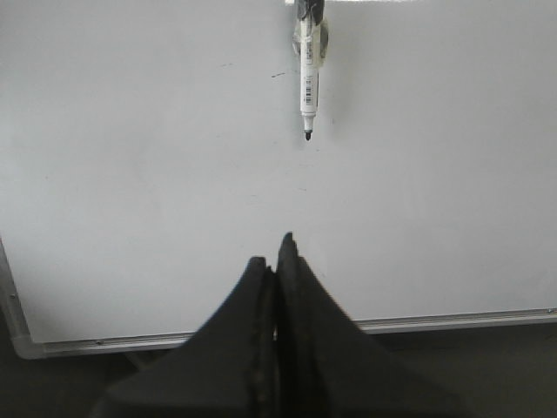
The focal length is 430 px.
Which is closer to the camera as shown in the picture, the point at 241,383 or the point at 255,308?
the point at 241,383

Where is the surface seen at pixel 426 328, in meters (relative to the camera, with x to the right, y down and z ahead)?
(0.157, 0.149, 0.461)

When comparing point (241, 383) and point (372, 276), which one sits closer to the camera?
point (241, 383)

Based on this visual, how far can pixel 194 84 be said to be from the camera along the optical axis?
0.37 meters

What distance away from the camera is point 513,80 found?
37.7 centimetres

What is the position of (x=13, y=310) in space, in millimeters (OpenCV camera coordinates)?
(-276, 125, 447)

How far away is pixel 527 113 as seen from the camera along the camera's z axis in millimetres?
388

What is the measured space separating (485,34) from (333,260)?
247 millimetres

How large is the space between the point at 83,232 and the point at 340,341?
0.40m

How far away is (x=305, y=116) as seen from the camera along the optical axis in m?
0.36

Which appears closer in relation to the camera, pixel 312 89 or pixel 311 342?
pixel 311 342

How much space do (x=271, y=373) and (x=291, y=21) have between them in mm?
331

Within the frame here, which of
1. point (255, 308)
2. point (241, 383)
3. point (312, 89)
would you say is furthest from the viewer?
point (312, 89)

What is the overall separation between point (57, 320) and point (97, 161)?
189 mm

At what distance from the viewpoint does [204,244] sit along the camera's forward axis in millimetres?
426

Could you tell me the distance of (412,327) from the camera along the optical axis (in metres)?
0.46

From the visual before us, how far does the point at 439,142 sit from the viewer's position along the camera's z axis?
39.6cm

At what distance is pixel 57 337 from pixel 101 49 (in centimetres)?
30.8

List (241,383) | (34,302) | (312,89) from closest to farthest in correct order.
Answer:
1. (241,383)
2. (312,89)
3. (34,302)

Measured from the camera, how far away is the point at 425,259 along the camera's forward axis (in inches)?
17.29

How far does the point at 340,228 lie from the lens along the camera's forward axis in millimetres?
425

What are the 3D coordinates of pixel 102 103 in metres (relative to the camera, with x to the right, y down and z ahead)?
(-0.153, -0.075, 0.372)

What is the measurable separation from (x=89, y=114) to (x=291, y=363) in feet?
1.16
